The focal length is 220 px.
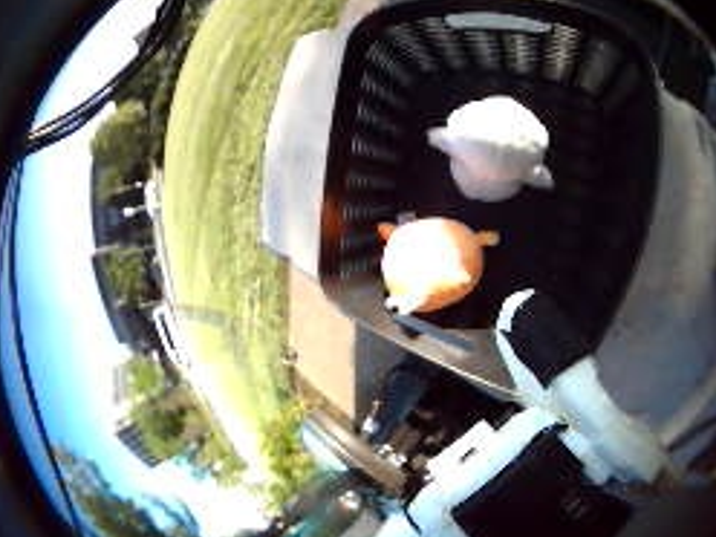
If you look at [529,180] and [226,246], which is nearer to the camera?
[529,180]

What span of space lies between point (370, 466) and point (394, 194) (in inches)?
17.96

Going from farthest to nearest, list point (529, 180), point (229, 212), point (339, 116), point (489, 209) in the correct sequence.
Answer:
point (229, 212) > point (489, 209) > point (339, 116) > point (529, 180)

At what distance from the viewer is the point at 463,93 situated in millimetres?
231

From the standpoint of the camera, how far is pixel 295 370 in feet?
6.728

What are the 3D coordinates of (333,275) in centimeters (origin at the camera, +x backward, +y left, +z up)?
(-28.8, 3.2, -0.9)

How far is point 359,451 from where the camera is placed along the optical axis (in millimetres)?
313

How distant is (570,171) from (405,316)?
0.271 m

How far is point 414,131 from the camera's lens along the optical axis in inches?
11.35

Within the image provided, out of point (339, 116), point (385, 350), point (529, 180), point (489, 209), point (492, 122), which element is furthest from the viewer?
point (385, 350)

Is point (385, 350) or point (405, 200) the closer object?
point (405, 200)

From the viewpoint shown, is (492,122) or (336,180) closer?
(492,122)

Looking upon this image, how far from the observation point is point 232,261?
237.9cm

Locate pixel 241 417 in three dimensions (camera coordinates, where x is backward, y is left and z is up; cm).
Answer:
(-339.9, 233.9, -272.2)

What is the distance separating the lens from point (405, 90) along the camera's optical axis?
0.260 metres

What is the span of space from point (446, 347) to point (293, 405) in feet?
7.437

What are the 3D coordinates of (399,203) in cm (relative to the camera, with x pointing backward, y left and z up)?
(-33.1, -6.2, 10.2)

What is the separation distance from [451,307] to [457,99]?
29.1cm

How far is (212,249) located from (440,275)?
3478mm

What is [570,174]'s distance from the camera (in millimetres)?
171

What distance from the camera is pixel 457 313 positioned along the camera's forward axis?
0.867 ft

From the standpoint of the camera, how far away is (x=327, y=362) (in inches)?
63.45

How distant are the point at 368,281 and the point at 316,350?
5.044 ft
